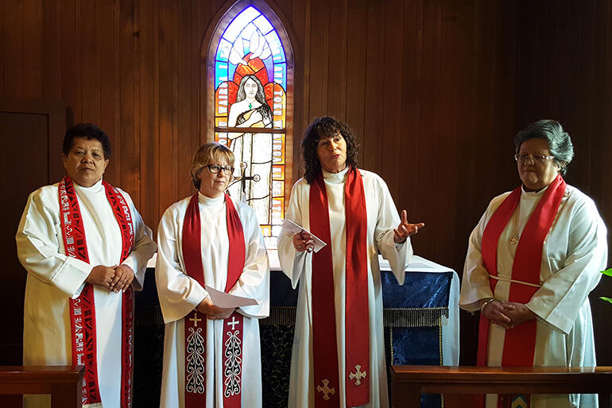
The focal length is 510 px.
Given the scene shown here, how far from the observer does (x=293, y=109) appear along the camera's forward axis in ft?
15.5

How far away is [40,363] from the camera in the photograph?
243 cm

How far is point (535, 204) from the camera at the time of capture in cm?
240

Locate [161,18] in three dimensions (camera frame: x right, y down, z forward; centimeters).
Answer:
(-129, -166, 454)

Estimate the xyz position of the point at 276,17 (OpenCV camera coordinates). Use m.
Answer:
(-0.27, -1.72, 4.66)

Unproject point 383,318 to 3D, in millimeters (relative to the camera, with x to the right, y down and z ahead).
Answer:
(482, 711, 3141)

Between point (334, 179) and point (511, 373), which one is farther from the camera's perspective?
point (334, 179)

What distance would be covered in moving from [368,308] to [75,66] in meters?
3.43

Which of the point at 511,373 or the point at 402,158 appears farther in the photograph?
the point at 402,158

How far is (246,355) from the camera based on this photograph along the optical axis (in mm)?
2562

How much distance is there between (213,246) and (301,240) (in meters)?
0.45

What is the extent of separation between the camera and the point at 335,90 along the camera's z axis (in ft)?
15.4

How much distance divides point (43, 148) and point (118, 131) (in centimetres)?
63

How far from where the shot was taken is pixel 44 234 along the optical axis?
2471 millimetres

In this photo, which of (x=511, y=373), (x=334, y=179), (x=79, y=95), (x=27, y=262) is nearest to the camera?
(x=511, y=373)

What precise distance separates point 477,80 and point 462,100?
0.76 ft

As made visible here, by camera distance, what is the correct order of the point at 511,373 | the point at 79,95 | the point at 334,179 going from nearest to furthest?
the point at 511,373 → the point at 334,179 → the point at 79,95

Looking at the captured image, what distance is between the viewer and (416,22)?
4695mm

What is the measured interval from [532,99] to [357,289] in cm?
279

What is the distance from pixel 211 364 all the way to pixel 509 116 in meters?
3.64

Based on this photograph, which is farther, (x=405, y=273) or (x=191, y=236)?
(x=405, y=273)

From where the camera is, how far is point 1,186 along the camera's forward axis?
4176 mm

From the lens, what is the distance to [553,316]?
7.25 feet
